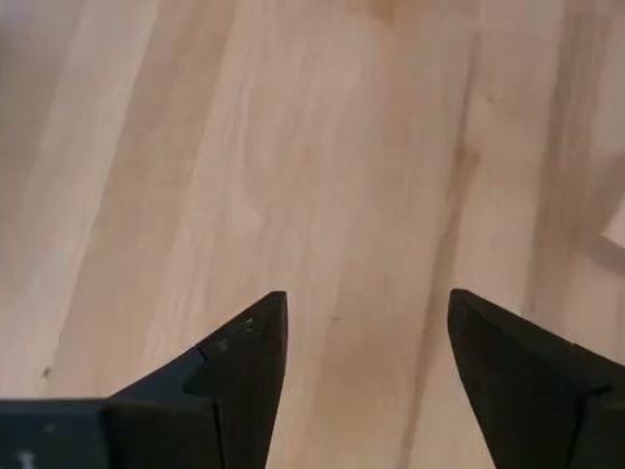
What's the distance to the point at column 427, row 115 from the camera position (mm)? roughly 230 millimetres
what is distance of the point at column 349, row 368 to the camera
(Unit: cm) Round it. roughly 21 centimetres
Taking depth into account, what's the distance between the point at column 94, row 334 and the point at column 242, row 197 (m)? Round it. roughly 0.11 metres
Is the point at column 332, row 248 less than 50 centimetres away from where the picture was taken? yes
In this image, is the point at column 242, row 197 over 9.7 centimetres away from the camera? yes
